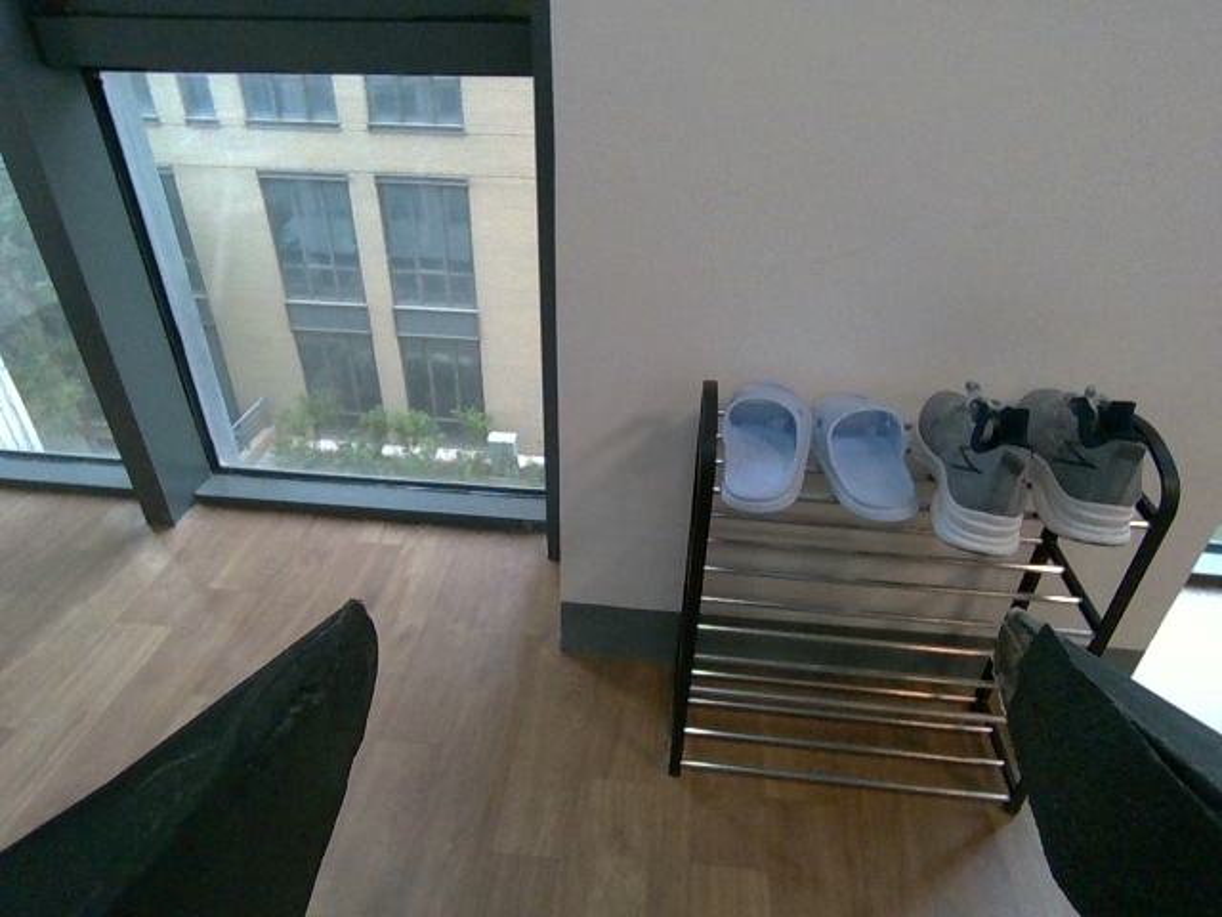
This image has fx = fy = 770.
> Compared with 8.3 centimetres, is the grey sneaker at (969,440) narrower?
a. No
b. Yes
a. No
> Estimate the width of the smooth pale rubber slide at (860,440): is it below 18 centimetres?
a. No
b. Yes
b. Yes
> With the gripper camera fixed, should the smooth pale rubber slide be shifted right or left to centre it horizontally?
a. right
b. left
b. left
